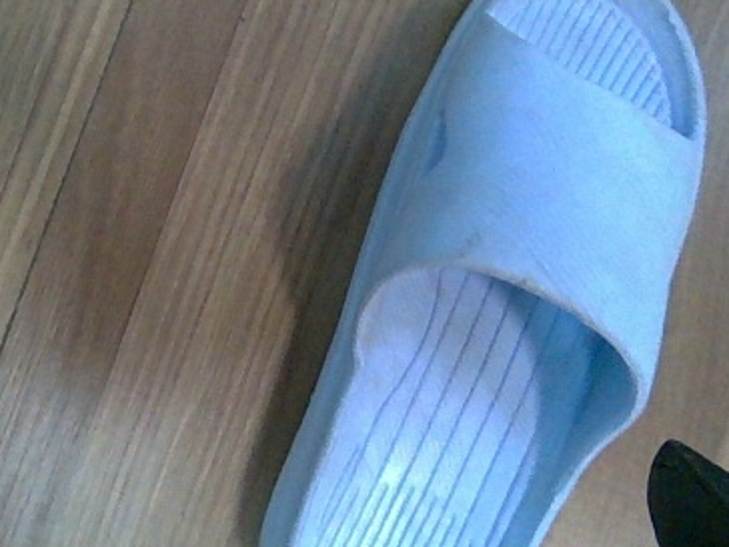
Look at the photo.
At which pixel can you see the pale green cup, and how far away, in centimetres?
No pale green cup visible
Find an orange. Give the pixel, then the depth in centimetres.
Orange not found
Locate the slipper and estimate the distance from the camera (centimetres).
(495, 313), 26.8 centimeters
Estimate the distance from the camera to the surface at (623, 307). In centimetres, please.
23.1
